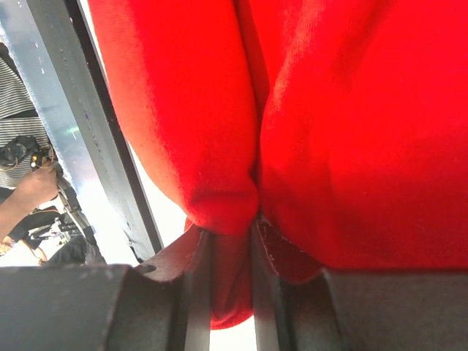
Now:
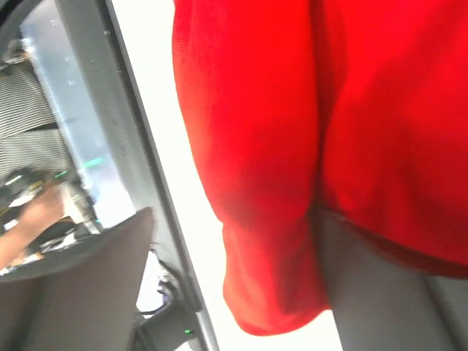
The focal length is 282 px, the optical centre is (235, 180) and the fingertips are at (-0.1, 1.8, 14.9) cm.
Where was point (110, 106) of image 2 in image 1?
[81, 98]
